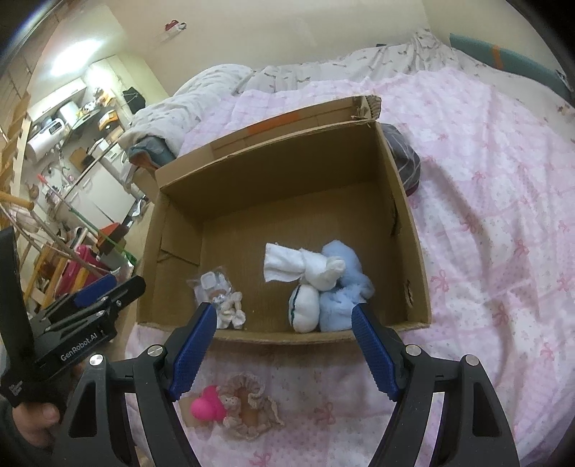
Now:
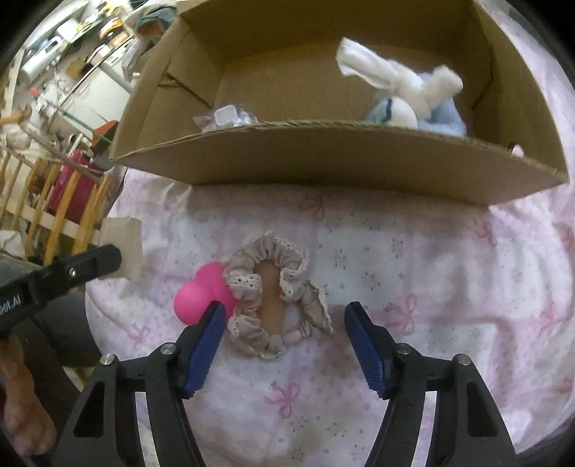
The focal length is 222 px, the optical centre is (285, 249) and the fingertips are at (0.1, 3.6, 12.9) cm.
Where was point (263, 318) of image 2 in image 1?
[243, 418]
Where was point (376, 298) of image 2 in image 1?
[308, 405]
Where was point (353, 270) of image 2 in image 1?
[292, 390]
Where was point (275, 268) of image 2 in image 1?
[247, 392]
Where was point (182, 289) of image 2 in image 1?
[194, 401]
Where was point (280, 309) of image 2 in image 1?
[253, 413]
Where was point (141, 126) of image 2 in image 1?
[151, 299]
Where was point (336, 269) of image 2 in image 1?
[283, 390]
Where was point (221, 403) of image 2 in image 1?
[224, 465]
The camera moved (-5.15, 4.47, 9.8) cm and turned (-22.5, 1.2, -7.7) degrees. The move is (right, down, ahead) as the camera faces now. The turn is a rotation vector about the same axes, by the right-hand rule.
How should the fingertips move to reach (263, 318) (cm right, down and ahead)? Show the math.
Match in image 1: (243, 418)
Lens distortion: too large to triangulate
Depth by eye ≈ 12.5 cm
Right of the camera ≈ -1.3 cm
Down from the camera ≈ 4.1 cm
From the fingertips = (right, down, depth) − fingertips = (-1.3, 4.1, 12.5) − (0.1, 3.6, 12.9) = (-1.4, 0.5, -0.4) cm
If I closed now, would that point be between the fingertips? yes
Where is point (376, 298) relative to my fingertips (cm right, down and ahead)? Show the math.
Match in image 1: (308, 405)
Lens distortion: too large to triangulate
Depth by eye ≈ 12.0 cm
Right of the camera ≈ 5.3 cm
Down from the camera ≈ 2.9 cm
From the fingertips = (right, down, depth) − fingertips = (5.3, 2.9, 12.0) − (0.1, 3.6, 12.9) = (5.2, -0.7, -0.9) cm
If I closed now, would that point be between the fingertips? no
